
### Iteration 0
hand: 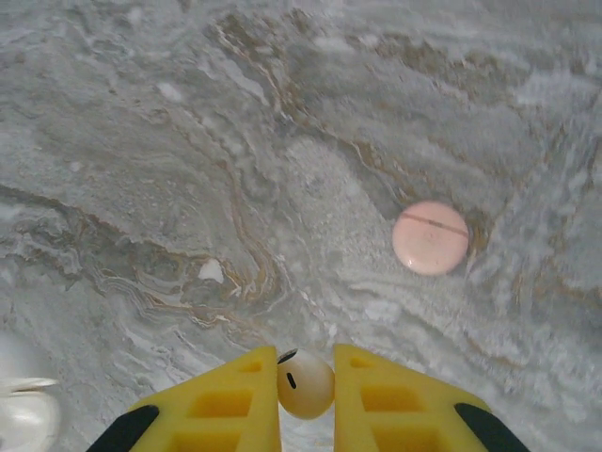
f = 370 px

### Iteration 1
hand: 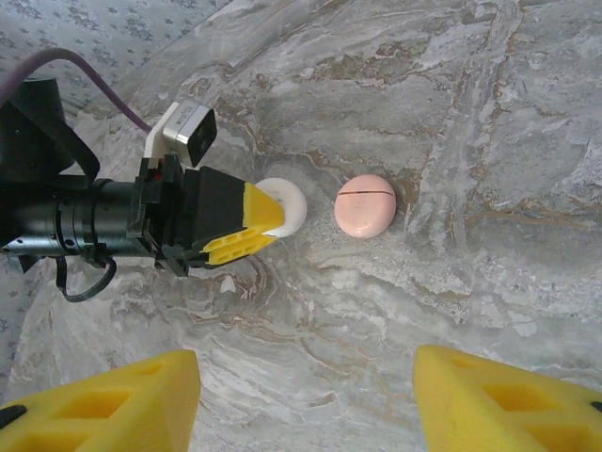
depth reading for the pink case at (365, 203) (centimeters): 27.6
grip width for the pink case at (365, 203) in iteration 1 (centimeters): 4.9
